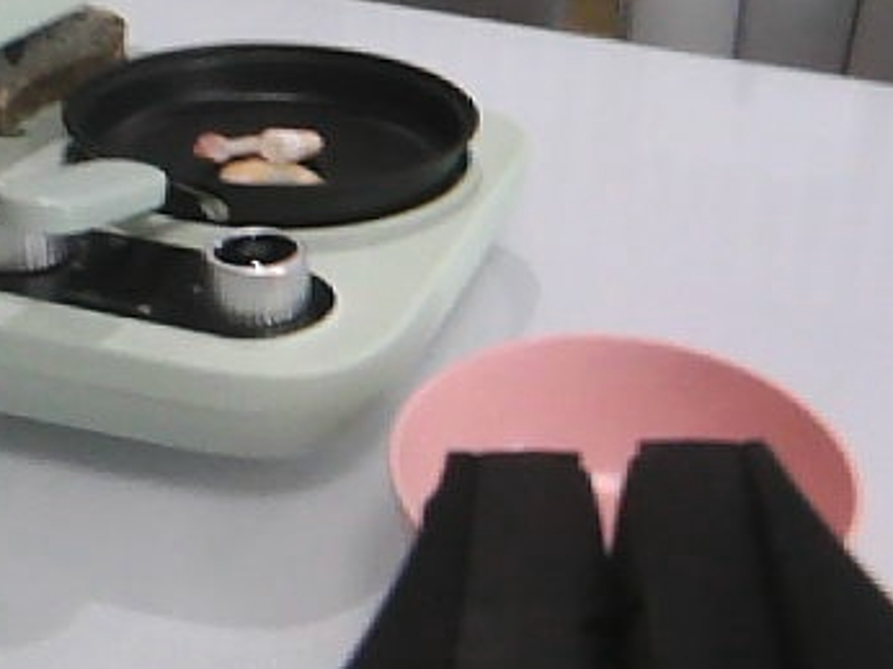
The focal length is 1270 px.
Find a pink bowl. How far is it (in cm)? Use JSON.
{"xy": [576, 393], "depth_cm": 40.1}
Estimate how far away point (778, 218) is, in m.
0.67
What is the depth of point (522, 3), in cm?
178.0
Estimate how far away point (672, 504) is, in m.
0.10
